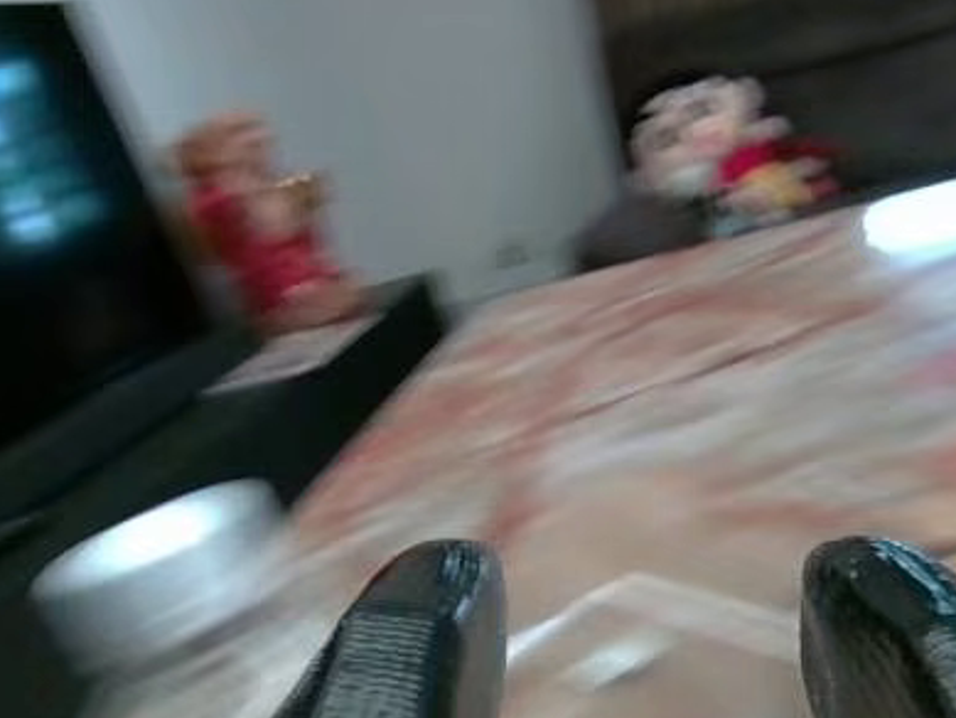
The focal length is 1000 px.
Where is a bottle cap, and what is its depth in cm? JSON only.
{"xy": [158, 561], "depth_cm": 16.8}
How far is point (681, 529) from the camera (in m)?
0.43
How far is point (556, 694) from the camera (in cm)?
34.0
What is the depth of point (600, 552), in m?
0.43
